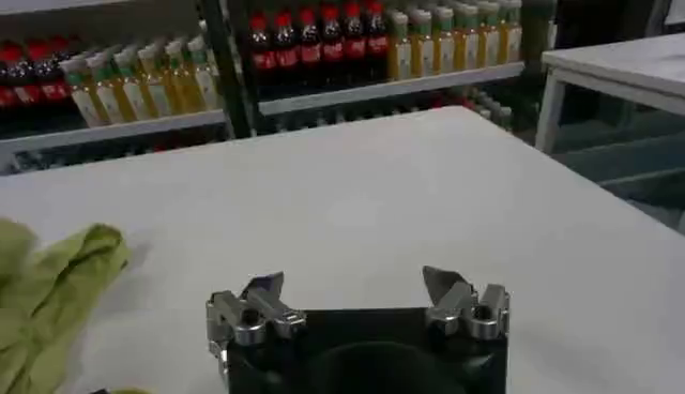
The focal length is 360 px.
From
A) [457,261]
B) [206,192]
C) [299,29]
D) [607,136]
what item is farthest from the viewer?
[607,136]

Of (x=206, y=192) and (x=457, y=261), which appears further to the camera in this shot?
(x=206, y=192)

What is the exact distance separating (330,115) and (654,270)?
1.169 metres

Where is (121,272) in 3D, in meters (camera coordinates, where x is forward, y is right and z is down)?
(0.361, -0.231, 0.070)

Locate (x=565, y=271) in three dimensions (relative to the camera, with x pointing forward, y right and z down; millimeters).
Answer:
(304, 189, 58)

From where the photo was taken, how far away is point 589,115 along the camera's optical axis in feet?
7.368

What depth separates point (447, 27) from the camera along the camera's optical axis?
1103 millimetres

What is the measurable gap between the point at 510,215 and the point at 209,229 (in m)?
0.339

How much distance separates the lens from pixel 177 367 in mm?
259

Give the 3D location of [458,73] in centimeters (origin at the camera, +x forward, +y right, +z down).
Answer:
(115.0, 36.4, -42.4)

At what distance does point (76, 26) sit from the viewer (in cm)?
121.2

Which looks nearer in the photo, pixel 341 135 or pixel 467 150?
pixel 467 150

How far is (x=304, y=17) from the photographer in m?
1.061

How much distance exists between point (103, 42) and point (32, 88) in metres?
0.327

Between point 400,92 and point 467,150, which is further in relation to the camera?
point 400,92

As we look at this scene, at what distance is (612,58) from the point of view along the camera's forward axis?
90.5 centimetres

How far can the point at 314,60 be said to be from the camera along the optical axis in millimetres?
1100

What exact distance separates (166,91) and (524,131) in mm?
1221

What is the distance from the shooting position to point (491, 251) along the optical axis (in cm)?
33.6

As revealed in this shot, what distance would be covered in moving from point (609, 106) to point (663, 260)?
236.4 centimetres

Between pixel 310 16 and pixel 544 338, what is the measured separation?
3.524 ft

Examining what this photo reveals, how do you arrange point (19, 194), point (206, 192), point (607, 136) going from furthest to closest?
point (607, 136) > point (19, 194) > point (206, 192)

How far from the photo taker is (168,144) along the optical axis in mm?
1242
